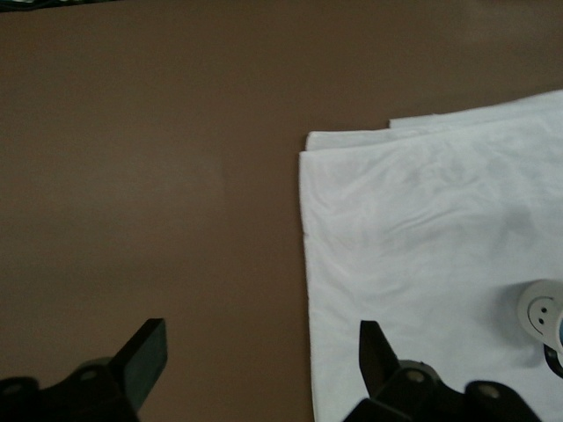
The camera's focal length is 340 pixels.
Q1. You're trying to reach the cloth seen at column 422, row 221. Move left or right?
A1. Easy: right.

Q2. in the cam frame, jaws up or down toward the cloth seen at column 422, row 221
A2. Move the hand up.

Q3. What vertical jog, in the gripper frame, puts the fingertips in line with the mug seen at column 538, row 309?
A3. In the end effector's frame, the vertical correction needed to align with the mug seen at column 538, row 309 is 8.6 cm down.

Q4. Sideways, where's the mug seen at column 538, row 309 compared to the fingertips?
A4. Roughly 34.4 cm to the right for the mug seen at column 538, row 309.

